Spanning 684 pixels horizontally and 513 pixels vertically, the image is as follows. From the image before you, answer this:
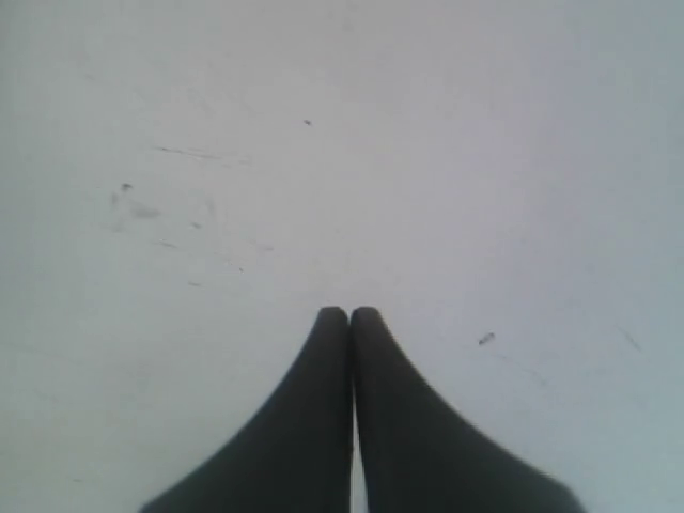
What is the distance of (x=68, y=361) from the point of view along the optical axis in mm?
229

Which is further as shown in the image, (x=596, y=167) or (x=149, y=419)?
(x=149, y=419)

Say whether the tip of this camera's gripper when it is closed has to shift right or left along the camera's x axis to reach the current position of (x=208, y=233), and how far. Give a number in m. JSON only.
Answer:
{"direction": "left", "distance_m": 0.053}

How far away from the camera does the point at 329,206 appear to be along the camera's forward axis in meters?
0.207

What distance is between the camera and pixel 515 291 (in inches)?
8.05

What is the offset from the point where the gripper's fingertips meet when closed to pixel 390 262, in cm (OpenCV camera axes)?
(2.0, -2.0, 8.8)

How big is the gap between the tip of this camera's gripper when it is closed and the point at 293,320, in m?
0.098

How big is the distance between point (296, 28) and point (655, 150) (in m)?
0.138

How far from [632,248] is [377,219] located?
0.311ft

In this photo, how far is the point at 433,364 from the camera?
213 millimetres

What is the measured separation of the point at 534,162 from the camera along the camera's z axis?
0.197 meters

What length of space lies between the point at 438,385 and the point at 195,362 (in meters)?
0.102

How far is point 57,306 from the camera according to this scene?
0.738ft

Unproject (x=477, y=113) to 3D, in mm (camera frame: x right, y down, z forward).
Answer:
(50, -44, 196)

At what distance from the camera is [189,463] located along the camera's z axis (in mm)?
230

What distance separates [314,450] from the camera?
0.250ft

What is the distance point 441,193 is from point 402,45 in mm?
57

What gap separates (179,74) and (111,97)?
29mm

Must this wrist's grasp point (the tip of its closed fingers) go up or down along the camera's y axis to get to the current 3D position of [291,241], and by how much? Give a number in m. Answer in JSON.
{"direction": "up", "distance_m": 0.029}

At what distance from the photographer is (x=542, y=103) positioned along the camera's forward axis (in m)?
0.193

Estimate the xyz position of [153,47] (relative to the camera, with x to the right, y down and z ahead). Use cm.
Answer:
(-7.2, -7.2, 20.4)

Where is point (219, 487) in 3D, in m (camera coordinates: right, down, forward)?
(-0.015, 0.031, 0.065)

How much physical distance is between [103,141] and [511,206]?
6.38 inches
